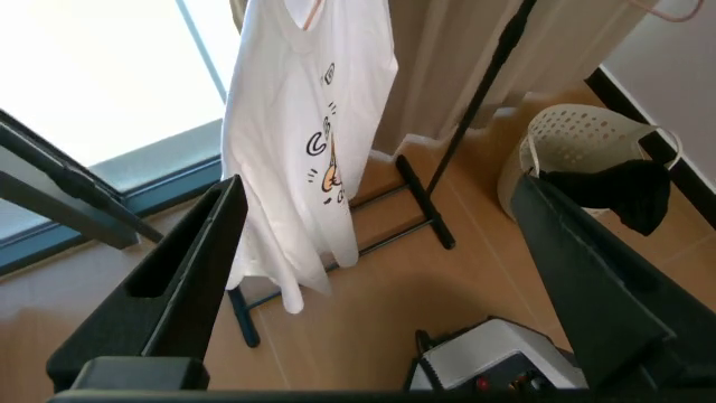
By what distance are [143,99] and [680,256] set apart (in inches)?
72.52

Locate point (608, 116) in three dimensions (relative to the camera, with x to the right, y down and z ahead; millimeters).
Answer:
(806, -260, 1148)

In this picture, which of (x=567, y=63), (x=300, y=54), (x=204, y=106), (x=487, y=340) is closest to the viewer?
(x=300, y=54)

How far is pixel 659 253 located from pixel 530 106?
2.354 feet

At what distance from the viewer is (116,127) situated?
1.052 metres

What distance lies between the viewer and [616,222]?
52.41 inches

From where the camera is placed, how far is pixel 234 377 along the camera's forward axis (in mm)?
1091

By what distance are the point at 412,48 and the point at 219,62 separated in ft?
1.742

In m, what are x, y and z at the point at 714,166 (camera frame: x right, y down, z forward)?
(1.254, -0.113, 1.259)

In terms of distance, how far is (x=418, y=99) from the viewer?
1085 millimetres

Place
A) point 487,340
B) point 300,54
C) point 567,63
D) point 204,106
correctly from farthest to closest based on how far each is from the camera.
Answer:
point 567,63
point 204,106
point 487,340
point 300,54

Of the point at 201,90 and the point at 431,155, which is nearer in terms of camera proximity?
the point at 201,90

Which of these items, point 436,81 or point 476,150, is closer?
point 436,81

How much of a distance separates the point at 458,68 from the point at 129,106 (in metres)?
0.927

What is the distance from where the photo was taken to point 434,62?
3.334 feet

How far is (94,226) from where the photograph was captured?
3.536ft

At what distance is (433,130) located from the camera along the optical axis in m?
1.335

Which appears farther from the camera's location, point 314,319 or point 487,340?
point 314,319

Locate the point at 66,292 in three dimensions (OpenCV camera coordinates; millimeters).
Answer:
(-920, 301, 1167)

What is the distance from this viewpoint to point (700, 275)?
4.172 feet

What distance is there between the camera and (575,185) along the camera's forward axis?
1.199 m

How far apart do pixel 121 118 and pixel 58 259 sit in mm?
566

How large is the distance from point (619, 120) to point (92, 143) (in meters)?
1.596
